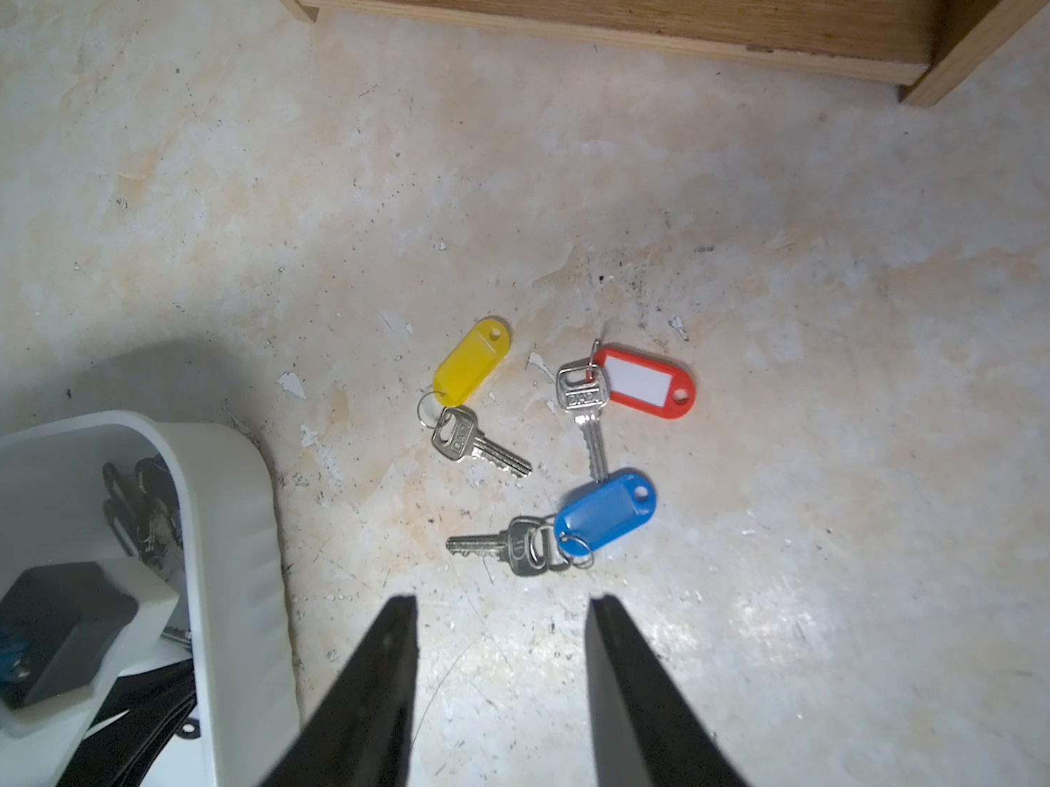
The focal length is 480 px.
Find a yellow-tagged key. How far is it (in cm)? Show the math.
Position in the image: (483, 346)
Opposite edges: (438, 399), (504, 323)
Size in the image = sqrt((504 - 438)**2 + (399 - 323)**2) = 101 px
True size ~ 4.9 cm
Distance = focal length * true size / size in the image = 480 * 4.9 / 101 = 23.3 cm
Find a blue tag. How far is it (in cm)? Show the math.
Position in the image: (616, 508)
Opposite edges: (557, 539), (653, 486)
Size in the image = sqrt((653 - 557)**2 + (539 - 486)**2) = 110 px
True size ~ 4.8 cm
Distance = focal length * true size / size in the image = 480 * 4.8 / 110 = 20.9 cm
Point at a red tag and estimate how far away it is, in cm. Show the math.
Position in the image: (648, 385)
Opposite edges: (605, 372), (694, 398)
Size in the image = sqrt((694 - 605)**2 + (398 - 372)**2) = 93 px
True size ~ 4.0 cm
Distance = focal length * true size / size in the image = 480 * 4.0 / 93 = 20.6 cm
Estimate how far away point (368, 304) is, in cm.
25.9
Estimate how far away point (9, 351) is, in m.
0.342
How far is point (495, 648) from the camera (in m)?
0.230
